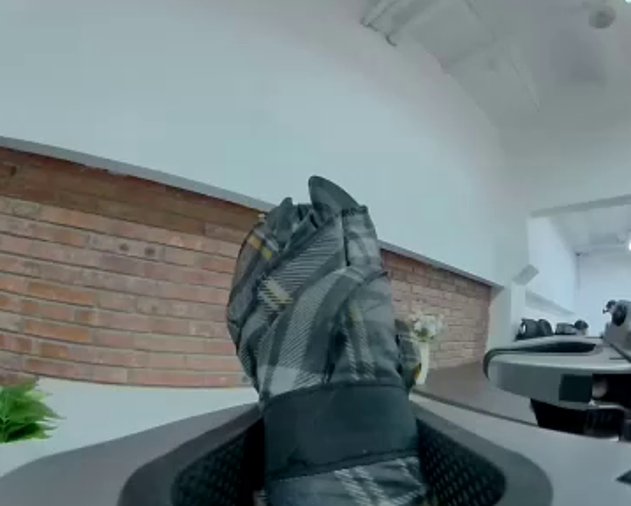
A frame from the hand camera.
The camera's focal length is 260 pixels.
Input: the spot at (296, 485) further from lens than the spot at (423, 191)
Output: no
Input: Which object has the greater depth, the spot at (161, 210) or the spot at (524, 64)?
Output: the spot at (524, 64)
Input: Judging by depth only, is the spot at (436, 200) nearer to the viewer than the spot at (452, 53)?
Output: yes
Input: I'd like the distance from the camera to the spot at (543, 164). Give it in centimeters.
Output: 205 cm
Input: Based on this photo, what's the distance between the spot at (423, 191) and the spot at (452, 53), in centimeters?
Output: 144 cm
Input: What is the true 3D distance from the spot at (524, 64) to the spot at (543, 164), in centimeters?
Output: 97 cm
